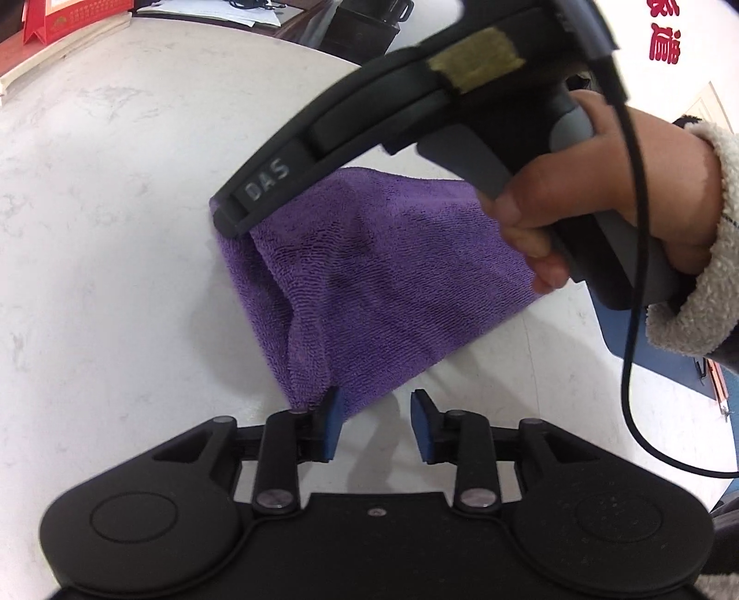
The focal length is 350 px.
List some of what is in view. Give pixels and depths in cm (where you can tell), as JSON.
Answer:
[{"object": "white marbled counter", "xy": [115, 276], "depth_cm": 14.9}, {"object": "fleecy cream cuff", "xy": [702, 276]}, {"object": "purple terry towel", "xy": [369, 286], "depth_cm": 20.8}]

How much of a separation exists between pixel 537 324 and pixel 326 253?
205 mm

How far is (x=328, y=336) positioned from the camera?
18.2 cm

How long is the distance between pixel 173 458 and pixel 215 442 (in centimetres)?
1.4

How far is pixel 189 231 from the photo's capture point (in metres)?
0.183

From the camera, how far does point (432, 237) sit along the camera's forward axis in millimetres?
246

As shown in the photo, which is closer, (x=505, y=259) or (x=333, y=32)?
(x=505, y=259)

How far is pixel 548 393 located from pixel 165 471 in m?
0.273

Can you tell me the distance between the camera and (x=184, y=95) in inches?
9.35

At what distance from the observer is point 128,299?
14.8 cm

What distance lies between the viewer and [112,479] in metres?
0.053

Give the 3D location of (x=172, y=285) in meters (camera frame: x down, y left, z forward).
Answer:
(-0.019, 0.111, 0.164)

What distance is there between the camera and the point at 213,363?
6.19 inches

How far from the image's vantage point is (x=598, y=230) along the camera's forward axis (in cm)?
10.6

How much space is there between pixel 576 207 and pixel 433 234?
0.157 m

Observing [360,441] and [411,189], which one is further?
[411,189]

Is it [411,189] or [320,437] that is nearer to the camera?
[320,437]

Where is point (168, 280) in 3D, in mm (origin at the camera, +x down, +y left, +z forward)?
(-21, 114, 164)
